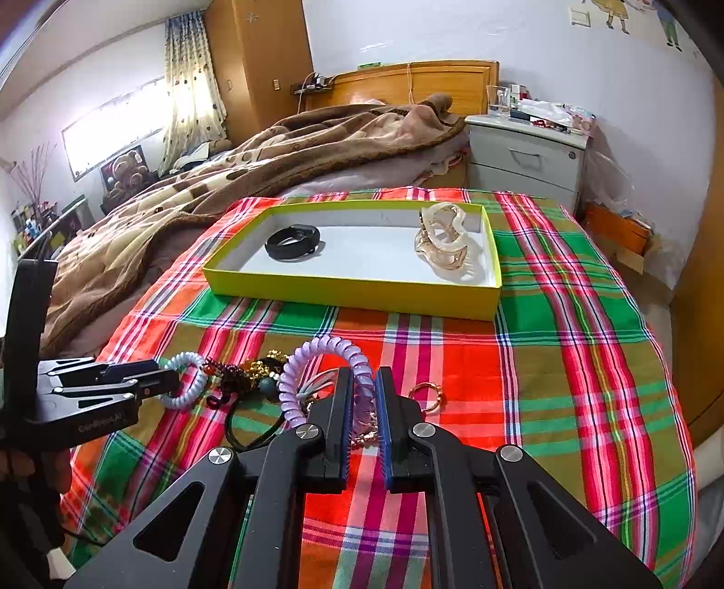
> What depth would a depth sensor at the camera report for the spot at pixel [135, 432] in centimetres? Answer in JSON.
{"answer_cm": 15.1}
> What depth would a depth sensor at the camera report for the spot at pixel [376, 144] in centimetres? Answer in JSON.
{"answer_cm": 69.5}
> What depth would a depth sensor at the camera report for the spot at pixel [152, 159] in centimetres? Answer in JSON.
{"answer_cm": 168.5}
> What depth would a depth sensor at the camera report for the spot at pixel [301, 444] in centimetres? Answer in JSON.
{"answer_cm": 6.7}
